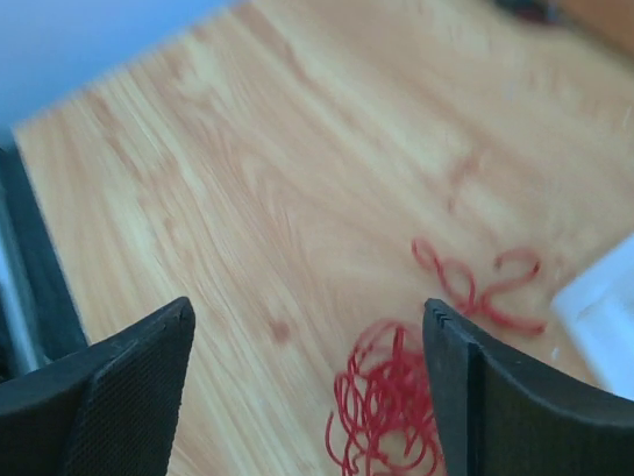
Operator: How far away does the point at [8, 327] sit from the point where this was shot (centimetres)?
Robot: 36.7 centimetres.
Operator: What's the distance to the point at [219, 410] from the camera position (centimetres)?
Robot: 30.1 centimetres.
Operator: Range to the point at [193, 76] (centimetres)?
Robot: 47.3 centimetres.
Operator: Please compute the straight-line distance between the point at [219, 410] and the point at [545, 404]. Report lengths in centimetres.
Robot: 26.1 centimetres.
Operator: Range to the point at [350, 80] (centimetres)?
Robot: 42.3 centimetres.
